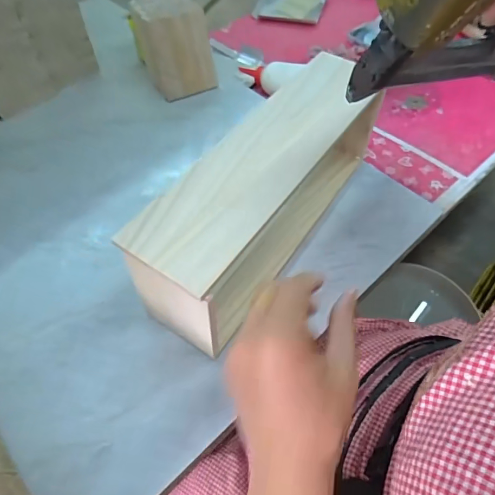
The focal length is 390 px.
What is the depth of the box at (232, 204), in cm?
41.0
